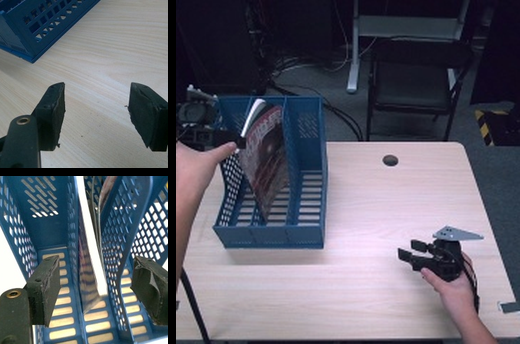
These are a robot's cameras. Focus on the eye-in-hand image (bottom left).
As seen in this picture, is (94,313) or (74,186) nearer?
(74,186)

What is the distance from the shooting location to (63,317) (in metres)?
0.352

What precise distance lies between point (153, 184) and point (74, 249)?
0.184m

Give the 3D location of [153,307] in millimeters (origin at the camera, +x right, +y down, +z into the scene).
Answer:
(38, 26, 82)

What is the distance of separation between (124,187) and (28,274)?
206 millimetres

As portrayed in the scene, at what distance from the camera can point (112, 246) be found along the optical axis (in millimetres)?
305

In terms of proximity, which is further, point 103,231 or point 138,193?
point 103,231

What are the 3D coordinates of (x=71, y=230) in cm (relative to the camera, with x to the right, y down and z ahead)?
(-2.0, -4.9, 25.2)

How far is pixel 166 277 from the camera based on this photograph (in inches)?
3.03

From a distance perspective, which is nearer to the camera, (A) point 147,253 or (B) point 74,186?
(B) point 74,186

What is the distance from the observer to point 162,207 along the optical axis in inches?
10.57

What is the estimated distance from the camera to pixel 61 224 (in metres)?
0.334

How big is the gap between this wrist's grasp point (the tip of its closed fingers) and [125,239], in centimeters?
15.4

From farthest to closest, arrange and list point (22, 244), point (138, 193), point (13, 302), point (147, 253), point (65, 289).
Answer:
point (65, 289) → point (147, 253) → point (22, 244) → point (138, 193) → point (13, 302)

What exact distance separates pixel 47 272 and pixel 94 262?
5.1 centimetres

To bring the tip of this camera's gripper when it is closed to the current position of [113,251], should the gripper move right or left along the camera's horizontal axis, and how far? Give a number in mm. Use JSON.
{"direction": "right", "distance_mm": 50}

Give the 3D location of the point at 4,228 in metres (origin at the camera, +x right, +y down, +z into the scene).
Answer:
(-0.089, -0.035, 0.170)

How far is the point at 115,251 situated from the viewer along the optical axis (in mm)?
298

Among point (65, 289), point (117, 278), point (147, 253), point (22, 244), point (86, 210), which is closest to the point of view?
point (86, 210)

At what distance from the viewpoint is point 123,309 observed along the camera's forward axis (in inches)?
11.72

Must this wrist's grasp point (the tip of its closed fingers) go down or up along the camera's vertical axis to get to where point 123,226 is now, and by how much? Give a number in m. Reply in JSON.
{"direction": "up", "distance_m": 0.063}

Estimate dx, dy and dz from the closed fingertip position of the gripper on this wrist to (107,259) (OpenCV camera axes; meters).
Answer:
(0.044, -0.008, 0.236)

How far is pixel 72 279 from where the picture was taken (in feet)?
1.256

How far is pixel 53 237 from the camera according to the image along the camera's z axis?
0.378 m

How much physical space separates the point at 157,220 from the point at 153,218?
0.013m

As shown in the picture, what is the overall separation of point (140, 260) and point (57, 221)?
25.4 cm

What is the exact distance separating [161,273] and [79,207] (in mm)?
116
